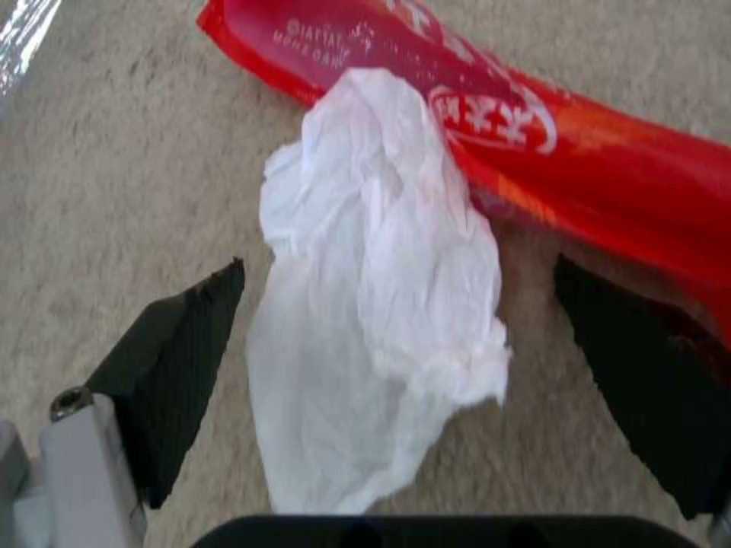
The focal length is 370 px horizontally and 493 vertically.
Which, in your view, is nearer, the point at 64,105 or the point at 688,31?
the point at 688,31

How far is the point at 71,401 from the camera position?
6.7cm

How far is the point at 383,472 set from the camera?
0.103 meters

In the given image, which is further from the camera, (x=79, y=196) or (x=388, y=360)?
(x=79, y=196)

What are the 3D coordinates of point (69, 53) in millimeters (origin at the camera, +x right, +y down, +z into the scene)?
(-158, -89, 199)

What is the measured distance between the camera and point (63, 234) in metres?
0.173

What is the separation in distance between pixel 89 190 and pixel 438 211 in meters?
0.167

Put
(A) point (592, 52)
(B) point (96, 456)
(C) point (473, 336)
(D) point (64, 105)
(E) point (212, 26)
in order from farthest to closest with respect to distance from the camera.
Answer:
(D) point (64, 105)
(E) point (212, 26)
(A) point (592, 52)
(C) point (473, 336)
(B) point (96, 456)

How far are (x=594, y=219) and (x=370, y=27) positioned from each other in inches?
3.36

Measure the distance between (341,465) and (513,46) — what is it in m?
0.117

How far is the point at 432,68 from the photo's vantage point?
0.120 metres

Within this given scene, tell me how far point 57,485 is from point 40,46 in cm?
23.4

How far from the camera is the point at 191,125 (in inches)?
6.40

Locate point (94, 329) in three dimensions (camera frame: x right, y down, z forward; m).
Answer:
(-0.114, 0.017, 0.156)

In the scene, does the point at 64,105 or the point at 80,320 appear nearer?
the point at 80,320

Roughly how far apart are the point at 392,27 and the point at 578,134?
6.4 centimetres

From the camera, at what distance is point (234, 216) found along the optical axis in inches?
5.77

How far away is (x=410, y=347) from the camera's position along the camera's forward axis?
101 mm

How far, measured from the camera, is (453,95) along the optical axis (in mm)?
115

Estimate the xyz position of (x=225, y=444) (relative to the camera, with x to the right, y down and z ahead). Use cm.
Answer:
(-4.8, 4.4, 12.9)

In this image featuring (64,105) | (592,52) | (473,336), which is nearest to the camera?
(473,336)

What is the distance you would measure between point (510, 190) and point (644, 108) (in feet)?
0.151

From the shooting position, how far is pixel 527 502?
10.1 cm
